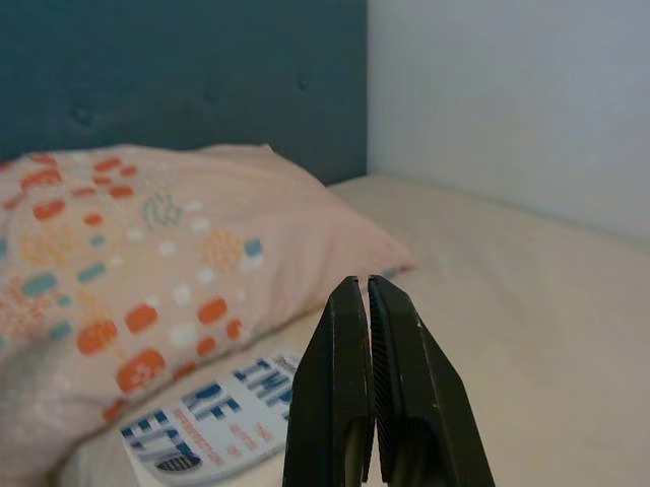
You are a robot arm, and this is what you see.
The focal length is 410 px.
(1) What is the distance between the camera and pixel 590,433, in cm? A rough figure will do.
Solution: 39 centimeters
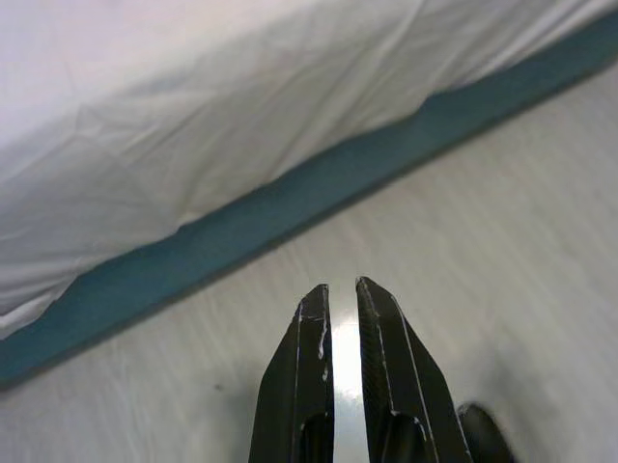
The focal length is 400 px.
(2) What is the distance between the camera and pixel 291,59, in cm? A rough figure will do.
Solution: 34 centimeters
